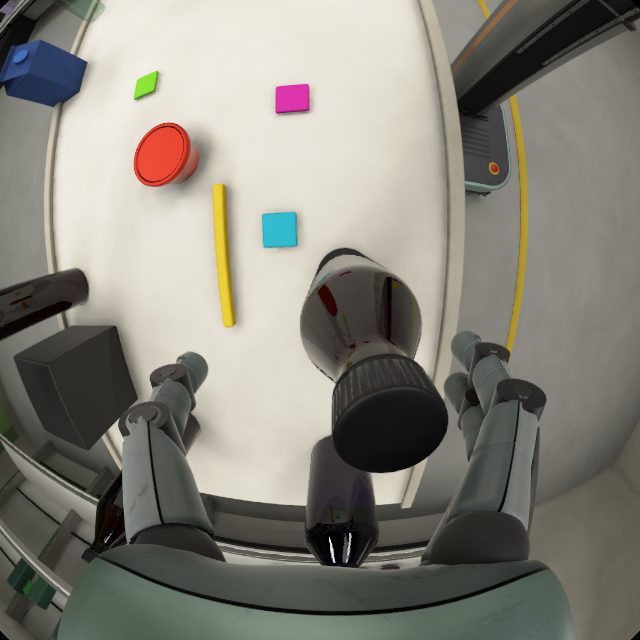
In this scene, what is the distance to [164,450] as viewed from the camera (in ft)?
0.197

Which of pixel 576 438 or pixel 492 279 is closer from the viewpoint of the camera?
pixel 492 279

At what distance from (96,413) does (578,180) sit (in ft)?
7.055

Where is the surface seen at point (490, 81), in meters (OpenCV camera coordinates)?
(0.474, -0.663, 0.425)

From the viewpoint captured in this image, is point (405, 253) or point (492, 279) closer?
point (405, 253)

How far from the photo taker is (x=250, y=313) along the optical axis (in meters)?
0.375

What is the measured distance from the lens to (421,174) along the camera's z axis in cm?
30.5

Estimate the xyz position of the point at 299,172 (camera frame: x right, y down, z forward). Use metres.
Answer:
(-0.027, -0.192, 0.313)

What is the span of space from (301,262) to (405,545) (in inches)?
80.31

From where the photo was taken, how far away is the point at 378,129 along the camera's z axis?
28.8 centimetres

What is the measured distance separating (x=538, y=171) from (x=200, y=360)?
5.273ft

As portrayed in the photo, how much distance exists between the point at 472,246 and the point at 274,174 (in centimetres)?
106.6

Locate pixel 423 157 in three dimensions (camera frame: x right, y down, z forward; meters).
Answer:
(0.139, -0.218, 0.297)

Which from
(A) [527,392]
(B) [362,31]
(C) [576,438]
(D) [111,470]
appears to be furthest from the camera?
(D) [111,470]

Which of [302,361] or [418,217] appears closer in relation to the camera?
[418,217]

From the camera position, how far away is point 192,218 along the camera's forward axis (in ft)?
1.099

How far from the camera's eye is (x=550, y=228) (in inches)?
38.77

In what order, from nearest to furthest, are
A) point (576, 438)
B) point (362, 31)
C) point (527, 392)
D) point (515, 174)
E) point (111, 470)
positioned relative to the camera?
point (527, 392), point (362, 31), point (515, 174), point (576, 438), point (111, 470)

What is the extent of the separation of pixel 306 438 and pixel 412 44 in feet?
2.223

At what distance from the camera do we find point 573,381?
1257mm

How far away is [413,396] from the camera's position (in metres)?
0.063

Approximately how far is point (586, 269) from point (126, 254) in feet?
6.697

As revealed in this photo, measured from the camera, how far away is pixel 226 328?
38.4 centimetres
